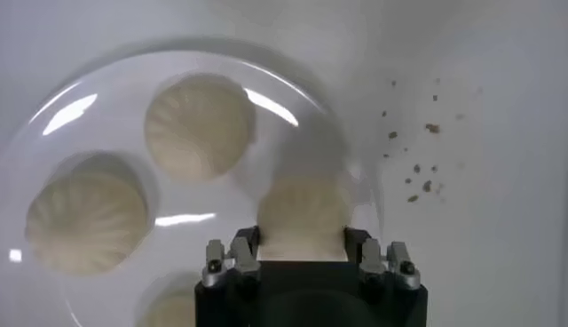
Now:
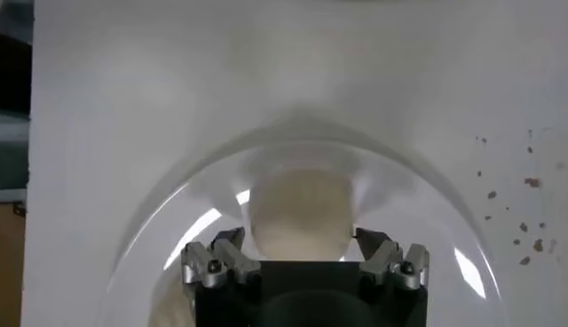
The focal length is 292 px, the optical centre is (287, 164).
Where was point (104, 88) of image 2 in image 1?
out of view
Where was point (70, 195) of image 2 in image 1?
out of view
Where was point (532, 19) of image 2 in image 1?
out of view
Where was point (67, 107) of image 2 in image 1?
out of view
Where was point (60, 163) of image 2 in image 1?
out of view
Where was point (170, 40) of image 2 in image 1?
out of view
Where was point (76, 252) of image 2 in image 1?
out of view
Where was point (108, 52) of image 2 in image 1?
out of view
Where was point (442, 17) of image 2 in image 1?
out of view
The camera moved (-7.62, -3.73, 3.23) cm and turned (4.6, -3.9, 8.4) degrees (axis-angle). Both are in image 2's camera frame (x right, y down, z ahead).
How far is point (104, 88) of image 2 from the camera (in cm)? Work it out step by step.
In image 1: out of view, so can't triangulate
Estimated depth ≈ 25.6 cm
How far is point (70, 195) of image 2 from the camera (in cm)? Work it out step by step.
In image 1: out of view, so can't triangulate
Estimated depth ≈ 24.8 cm
